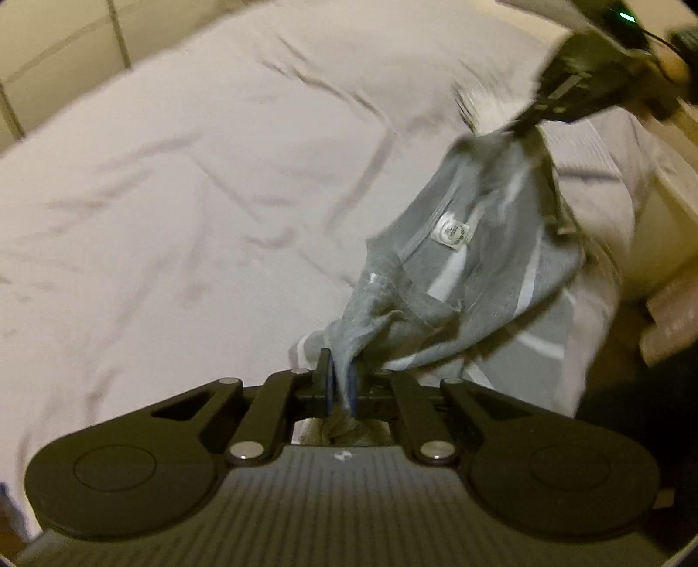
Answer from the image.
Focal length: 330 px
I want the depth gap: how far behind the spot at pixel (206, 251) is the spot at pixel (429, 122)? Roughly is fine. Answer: ~155 mm.
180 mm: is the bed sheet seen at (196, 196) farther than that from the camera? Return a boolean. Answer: True
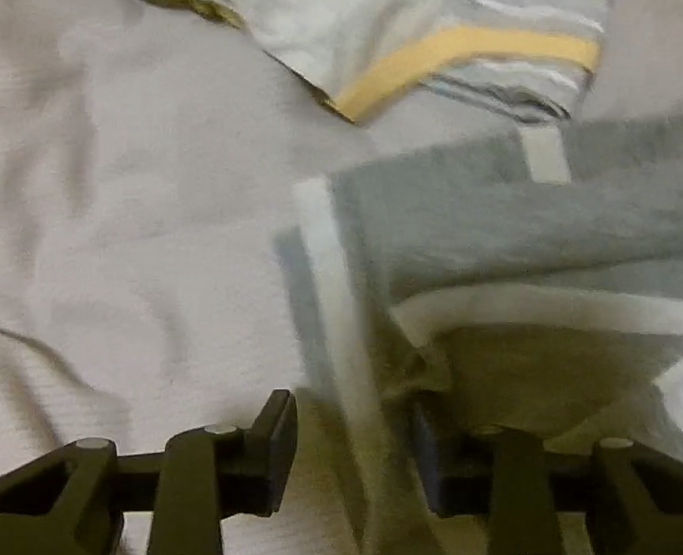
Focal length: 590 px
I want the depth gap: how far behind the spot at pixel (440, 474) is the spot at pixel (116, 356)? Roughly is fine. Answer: ~80 mm.
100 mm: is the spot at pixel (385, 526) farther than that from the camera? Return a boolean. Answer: True
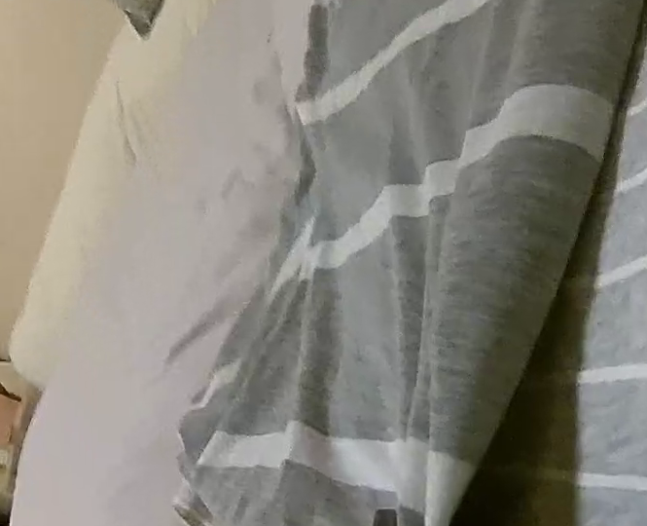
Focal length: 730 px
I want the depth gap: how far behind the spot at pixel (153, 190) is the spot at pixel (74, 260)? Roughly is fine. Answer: ~395 mm.
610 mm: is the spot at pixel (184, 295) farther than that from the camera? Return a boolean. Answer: False
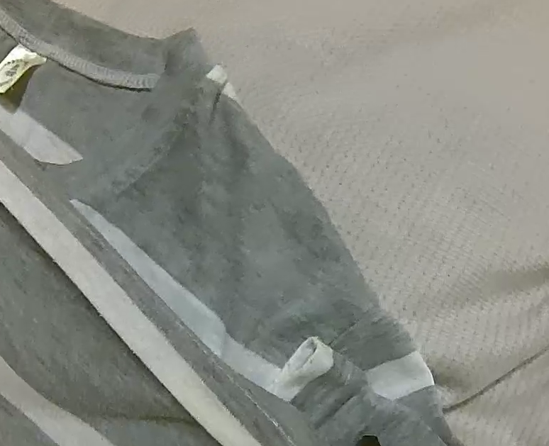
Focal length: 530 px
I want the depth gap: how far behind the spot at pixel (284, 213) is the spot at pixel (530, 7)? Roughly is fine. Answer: ~27 mm.
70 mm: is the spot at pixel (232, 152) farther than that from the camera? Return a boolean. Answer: True
